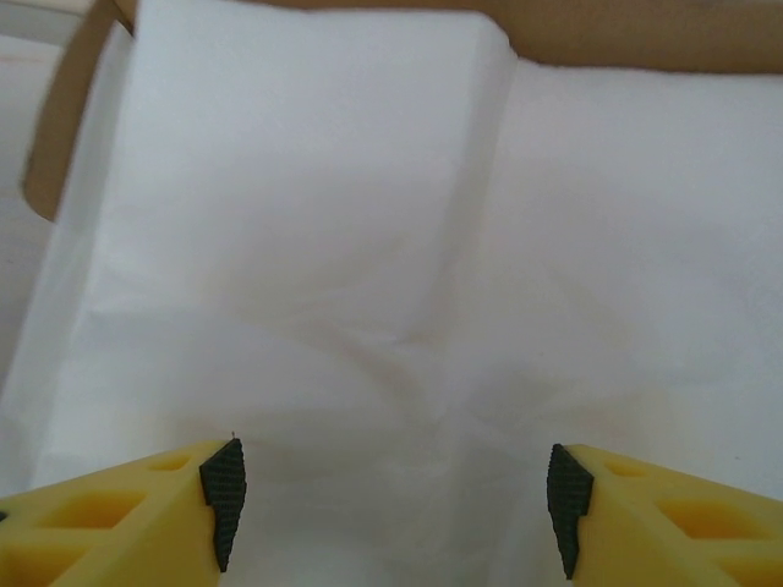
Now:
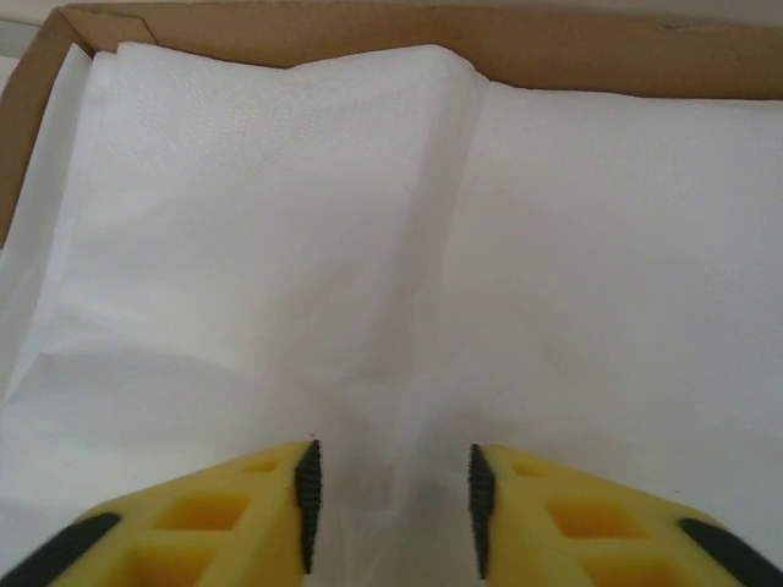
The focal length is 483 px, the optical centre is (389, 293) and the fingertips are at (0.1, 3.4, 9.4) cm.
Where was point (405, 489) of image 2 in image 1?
[453, 446]
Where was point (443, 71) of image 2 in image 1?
[487, 43]
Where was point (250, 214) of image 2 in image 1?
[290, 177]
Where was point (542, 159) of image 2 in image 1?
[572, 134]
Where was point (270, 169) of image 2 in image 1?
[311, 131]
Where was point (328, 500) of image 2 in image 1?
[367, 458]
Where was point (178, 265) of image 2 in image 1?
[218, 229]
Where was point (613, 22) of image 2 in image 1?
out of view
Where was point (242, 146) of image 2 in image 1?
[281, 107]
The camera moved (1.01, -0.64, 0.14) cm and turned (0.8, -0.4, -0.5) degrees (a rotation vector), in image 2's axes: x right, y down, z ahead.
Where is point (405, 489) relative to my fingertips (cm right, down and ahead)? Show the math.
Match in image 1: (453, 446)
Lens distortion: small
With the camera's turn undone = (453, 446) rotated by (-0.8, 0.4, 0.5) degrees = (455, 454)
Parallax in x = 455 − 405 = 50 px
Pixels from centre = 455 − 389 = 66 px
Depth = (focal length × move right − pixels from centre × move ahead) / parallax = (483 × 1.01 − 66 × 0.14) / 50 = (487.83 − 9.24) / 50 = 478.59 / 50 = 9.6 cm
Right of the camera = (x − centre x) × depth / focal length = (405 − 389) × 9.6 / 483 = 0.3 cm
Down from the camera = (y − centre y) × depth / focal length = (489 − 293) × 9.6 / 483 = 3.9 cm
From the fingertips = (right, down, depth) − fingertips = (0.3, 3.9, 9.6) − (0.1, 3.4, 9.4) = (0.2, 0.5, 0.2) cm
Is that point where the fingertips would close? yes
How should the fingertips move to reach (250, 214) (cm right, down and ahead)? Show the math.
Match in image 1: (290, 177)
Lens distortion: small
With the camera's turn undone = (290, 177) rotated by (-0.8, 0.4, 0.5) degrees = (295, 183)
Parallax in x = 295 − 250 = 45 px
Pixels from centre = 295 − 389 = -94 px
Depth = (focal length × move right − pixels from centre × move ahead) / parallax = (483 × 1.01 − (-94) × 0.14) / 45 = (487.83 − (-13.16)) / 45 = 500.99 / 45 = 11.1 cm
Right of the camera = (x − centre x) × depth / focal length = (250 − 389) × 11.1 / 483 = -3.2 cm
Down from the camera = (y − centre y) × depth / focal length = (214 − 293) × 11.1 / 483 = -1.8 cm
From the fingertips = (right, down, depth) − fingertips = (-3.2, -1.8, 11.1) − (0.1, 3.4, 9.4) = (-3.3, -5.2, 1.7) cm
Is that point where the fingertips would close? no
